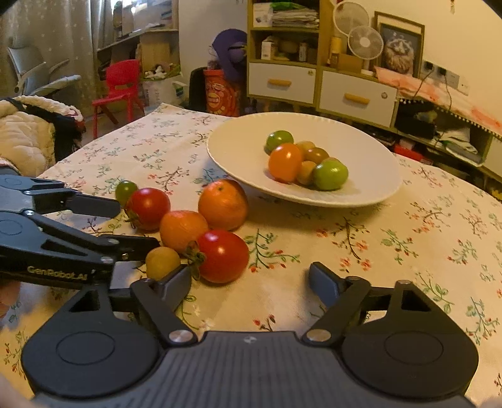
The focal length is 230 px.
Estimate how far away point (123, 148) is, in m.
0.333
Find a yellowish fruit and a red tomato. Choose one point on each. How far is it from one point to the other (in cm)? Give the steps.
Yellowish fruit: at (162, 262), depth ≈ 13.6 cm
Red tomato: at (223, 255), depth ≈ 13.9 cm
Offset in the image plane ≈ 3.8 cm
Depth offset = 13.9 − 13.6 = 0.3 cm
Distance = √(offset in the image plane² + depth offset²) = √(3.8² + 0.3²) = 3.8 cm
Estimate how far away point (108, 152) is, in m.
0.327
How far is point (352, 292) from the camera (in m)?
0.081
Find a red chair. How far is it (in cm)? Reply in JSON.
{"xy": [120, 84], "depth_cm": 131.4}
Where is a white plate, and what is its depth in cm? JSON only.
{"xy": [370, 176], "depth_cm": 22.4}
